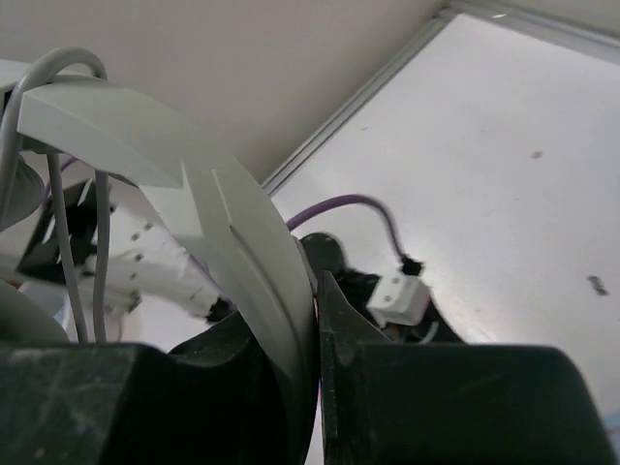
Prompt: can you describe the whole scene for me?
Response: a pair of dark gripper fingers at the bottom of the view is around the curved white band of what looks like a pair of headphones, with a grey cable looped over it. behind it, out of focus, is a pale surface with a few dark marks and a metallic-looking edge. there's also some blurry white and black equipment with a purple cable.

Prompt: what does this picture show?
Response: a close-up from a gripper's camera of dark fingers at the white band of what look like headphones, with a blurry pale surface and some robot-like equipment behind.

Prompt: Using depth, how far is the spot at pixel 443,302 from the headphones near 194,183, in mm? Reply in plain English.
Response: About 558 mm, straight-line.

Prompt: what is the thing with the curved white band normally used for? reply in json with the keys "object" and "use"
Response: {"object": "headphones", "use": "listening to audio"}

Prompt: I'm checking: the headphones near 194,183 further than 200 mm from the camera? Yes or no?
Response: No

